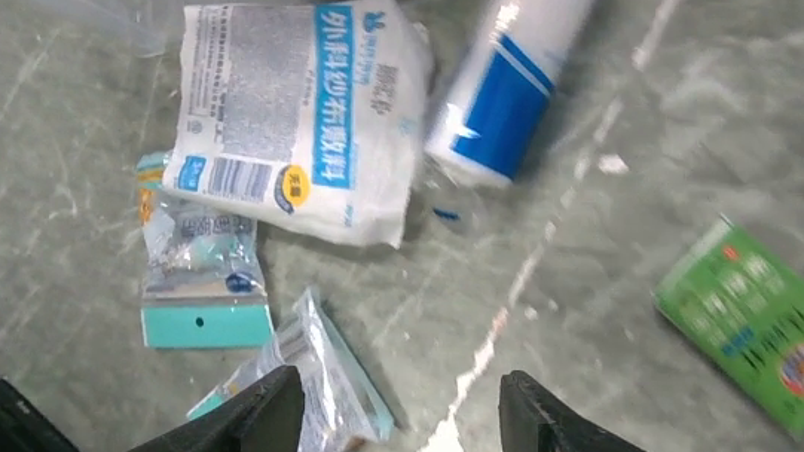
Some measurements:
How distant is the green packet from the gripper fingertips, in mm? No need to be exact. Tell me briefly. Around 109 mm to the green packet.
